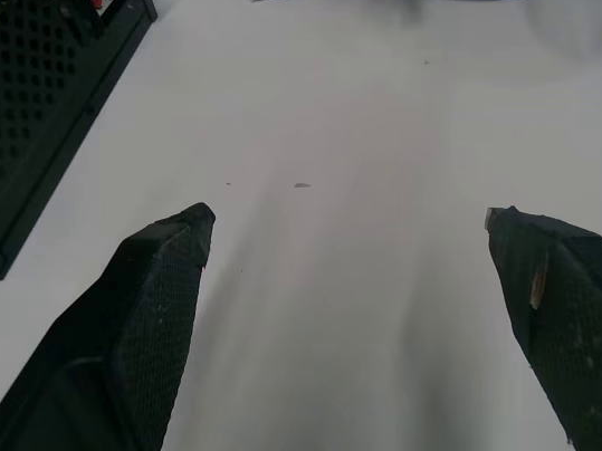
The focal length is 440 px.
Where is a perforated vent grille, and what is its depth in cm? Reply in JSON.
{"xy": [153, 344], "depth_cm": 6.8}
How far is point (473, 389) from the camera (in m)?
0.139
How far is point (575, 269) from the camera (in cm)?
6.9
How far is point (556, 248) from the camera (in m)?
0.074
